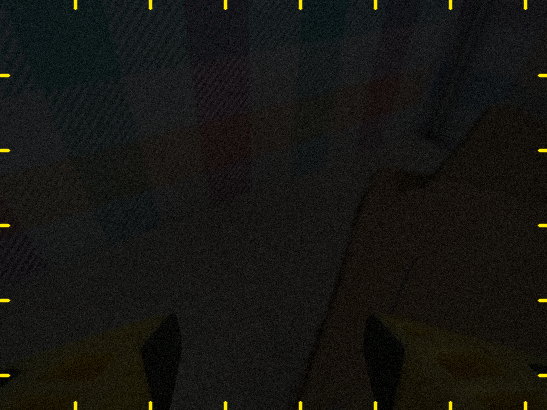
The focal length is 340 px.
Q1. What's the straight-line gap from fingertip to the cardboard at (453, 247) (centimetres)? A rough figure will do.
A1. About 16 cm.

